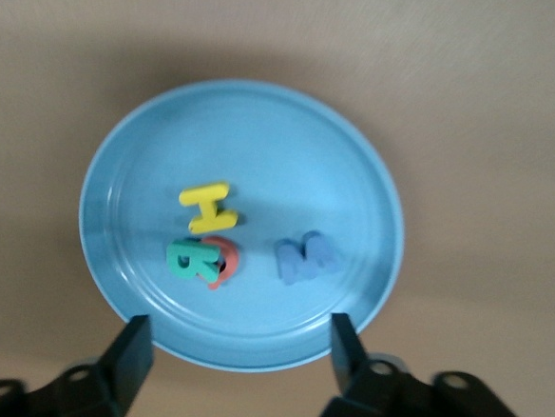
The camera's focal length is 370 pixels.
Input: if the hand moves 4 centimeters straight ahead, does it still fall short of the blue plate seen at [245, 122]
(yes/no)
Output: Yes
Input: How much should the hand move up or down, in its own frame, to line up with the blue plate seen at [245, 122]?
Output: 9.2 centimeters up
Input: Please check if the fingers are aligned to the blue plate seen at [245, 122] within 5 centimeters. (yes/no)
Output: No
